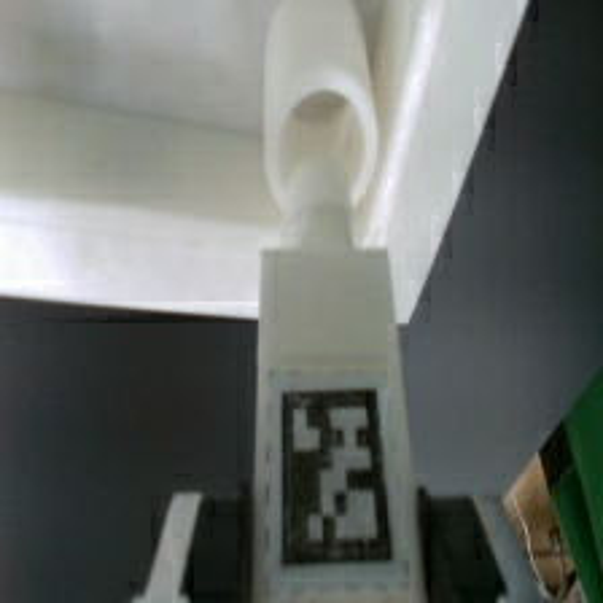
closest between pixel x=125, y=28 and pixel x=399, y=332: pixel x=125, y=28
camera-to-pixel x=469, y=278 distance: 19.9 centimetres
pixel x=25, y=542 distance from viewpoint: 27.8 centimetres
depth to pixel x=117, y=563: 30.4 centimetres
dist pixel x=52, y=39 to pixel x=117, y=563: 23.9 centimetres
pixel x=205, y=488 ↔ pixel x=25, y=542 distance: 12.3 centimetres
further back: pixel x=205, y=488 or pixel x=52, y=39: pixel x=205, y=488
